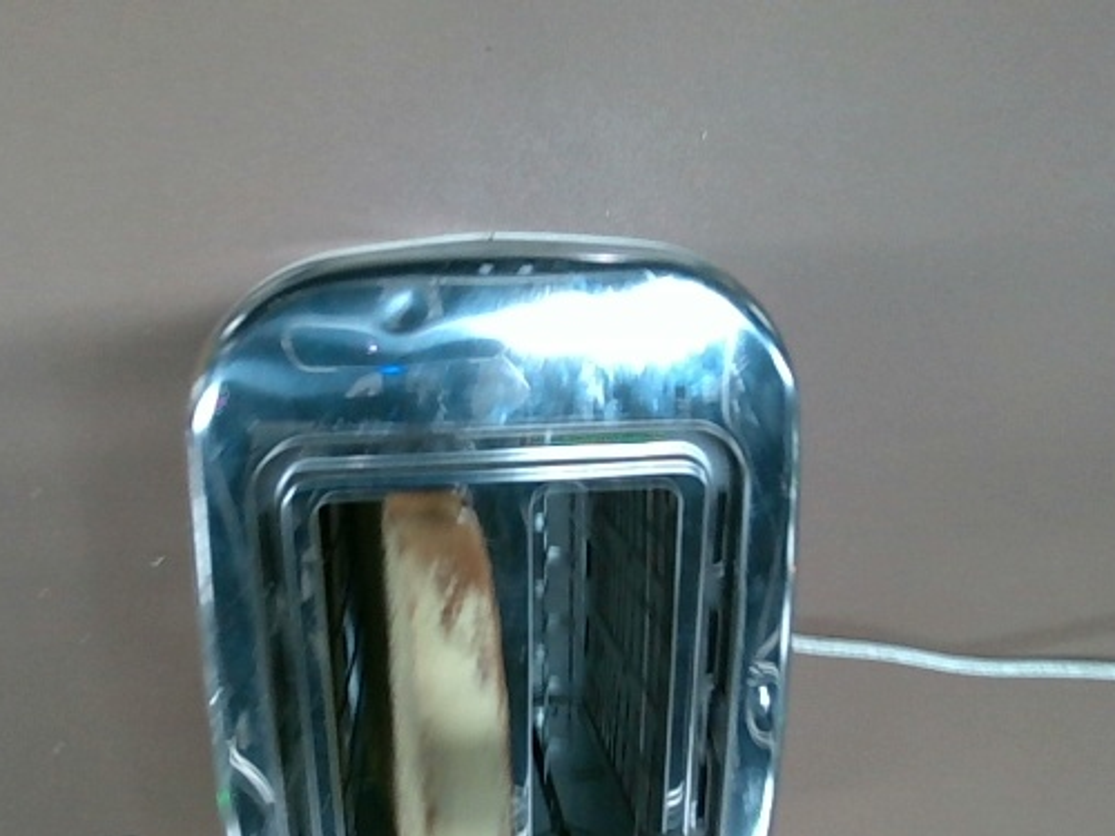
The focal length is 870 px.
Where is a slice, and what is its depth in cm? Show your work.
Location: (449, 714)
Edges: (391, 722), (509, 717)
Size in pixels = sqrt((509 - 391)**2 + (722 - 717)**2) = 118 px
True size ~ 2.8 cm
Depth = focal length * true size / size in pixels = 870 * 2.8 / 118 = 20.6 cm
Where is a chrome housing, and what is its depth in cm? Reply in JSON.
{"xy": [493, 397], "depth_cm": 19.5}
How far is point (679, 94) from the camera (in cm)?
34.3
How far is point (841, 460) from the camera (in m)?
0.390
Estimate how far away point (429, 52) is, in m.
0.334
